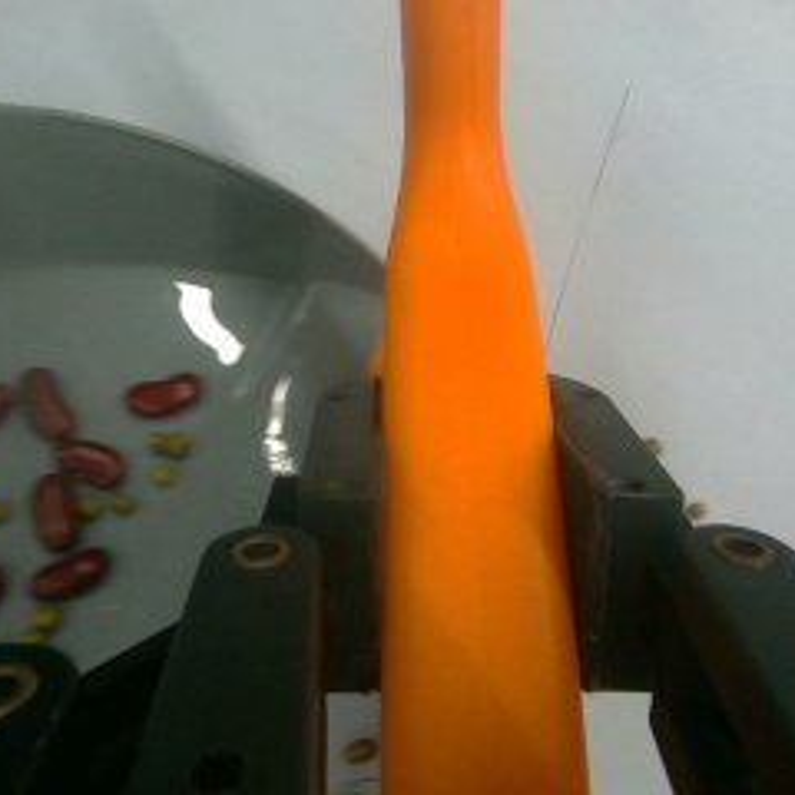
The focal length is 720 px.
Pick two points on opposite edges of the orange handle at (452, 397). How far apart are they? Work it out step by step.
Physical size ≈ 2.1 cm
Endpoints: (382, 397), (548, 397)
Size in the image = 548 - 382 = 166 px
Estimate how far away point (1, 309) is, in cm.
16.6
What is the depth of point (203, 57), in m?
0.208
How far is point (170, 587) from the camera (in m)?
0.143
